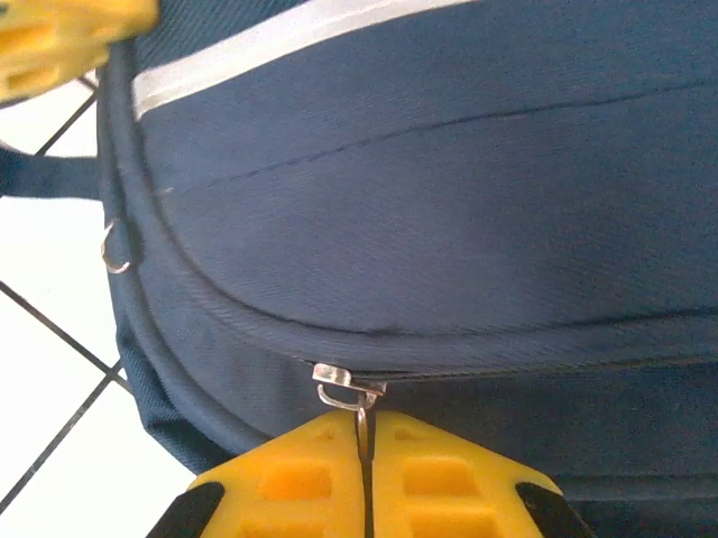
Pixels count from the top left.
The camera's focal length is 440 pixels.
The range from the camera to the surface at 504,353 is 7.2 centimetres.
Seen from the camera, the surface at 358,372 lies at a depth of 7.9 centimetres.
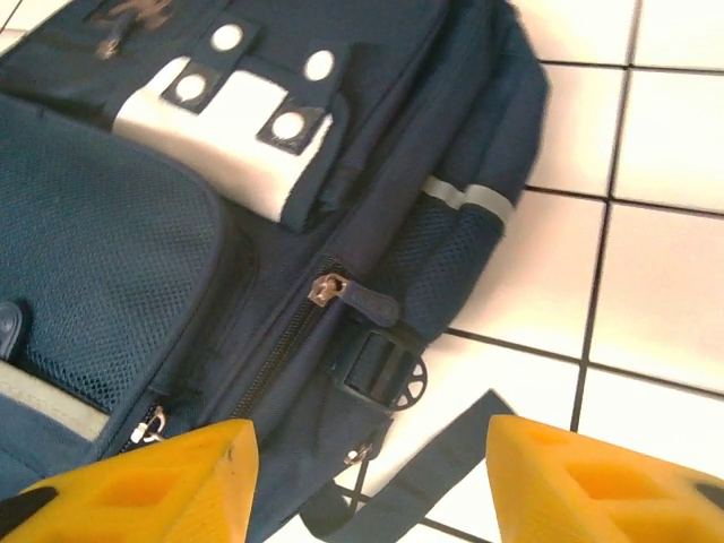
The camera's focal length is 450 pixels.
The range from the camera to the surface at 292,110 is 21.2 centimetres.
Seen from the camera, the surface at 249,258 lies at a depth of 19.0 centimetres.
